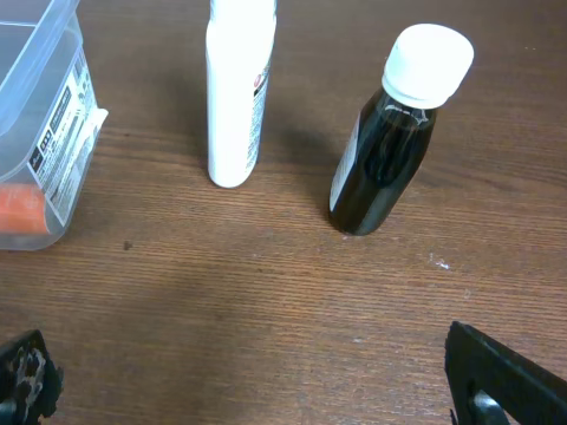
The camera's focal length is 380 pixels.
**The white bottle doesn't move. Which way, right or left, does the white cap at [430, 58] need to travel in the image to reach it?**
left

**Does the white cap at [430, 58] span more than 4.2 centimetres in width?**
no

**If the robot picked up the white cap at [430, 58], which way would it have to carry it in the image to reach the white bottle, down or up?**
down

